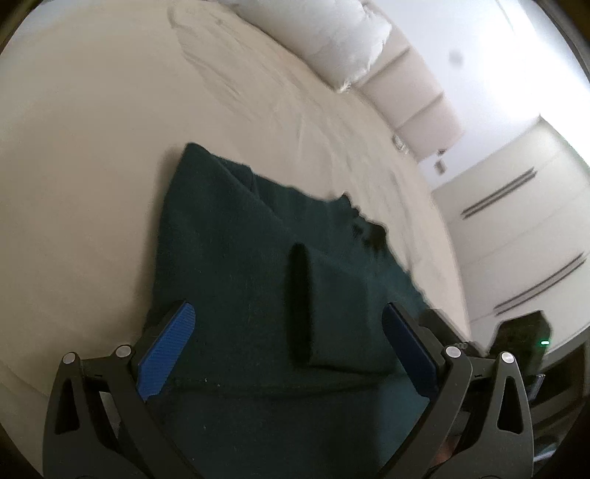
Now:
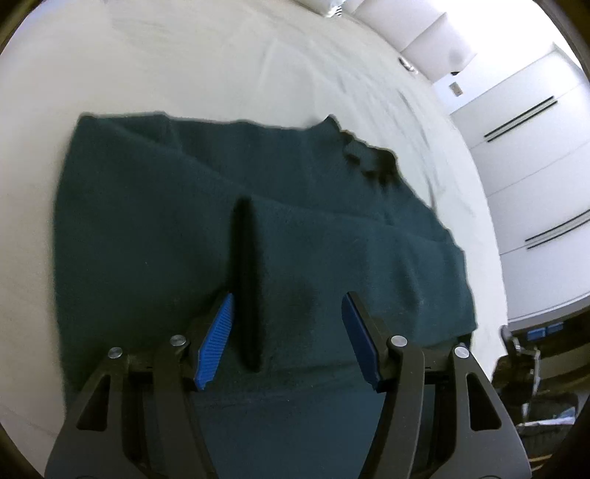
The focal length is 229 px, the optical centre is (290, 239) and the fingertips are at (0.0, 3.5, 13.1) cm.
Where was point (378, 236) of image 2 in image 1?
[373, 287]
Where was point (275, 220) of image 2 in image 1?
[318, 263]
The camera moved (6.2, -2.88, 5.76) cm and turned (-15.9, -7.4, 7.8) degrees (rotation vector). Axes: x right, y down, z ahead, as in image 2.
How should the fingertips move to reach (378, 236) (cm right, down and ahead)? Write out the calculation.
Same point in image 1: (373, 287)
Lens distortion: too large to triangulate
Depth by eye: about 18.9 cm
Right of the camera: about 7.7 cm
Down from the camera: about -0.3 cm
Offset = (right, down, depth) - fingertips = (7.7, -0.3, 18.9) - (0.0, 3.5, 13.1) = (7.7, -3.8, 5.8) cm
Is that point where the fingertips would close? no
